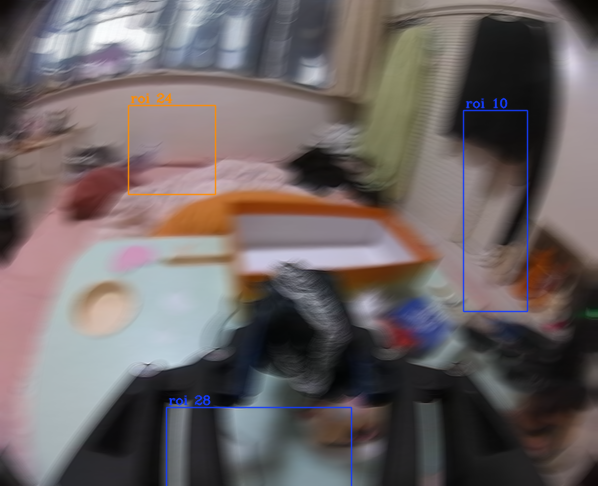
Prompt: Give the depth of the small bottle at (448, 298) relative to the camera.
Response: 31.1 centimeters

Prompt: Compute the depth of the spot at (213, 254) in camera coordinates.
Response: 28.7 centimeters

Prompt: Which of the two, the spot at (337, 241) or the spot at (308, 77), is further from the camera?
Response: the spot at (308, 77)

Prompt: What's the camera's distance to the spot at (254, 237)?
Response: 30.5 centimeters

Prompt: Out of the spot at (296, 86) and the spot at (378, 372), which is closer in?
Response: the spot at (378, 372)

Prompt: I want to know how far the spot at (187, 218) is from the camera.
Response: 32.4 centimeters

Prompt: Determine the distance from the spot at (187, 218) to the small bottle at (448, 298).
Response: 41.8 centimeters

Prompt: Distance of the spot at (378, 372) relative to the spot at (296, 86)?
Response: 156.2 centimeters

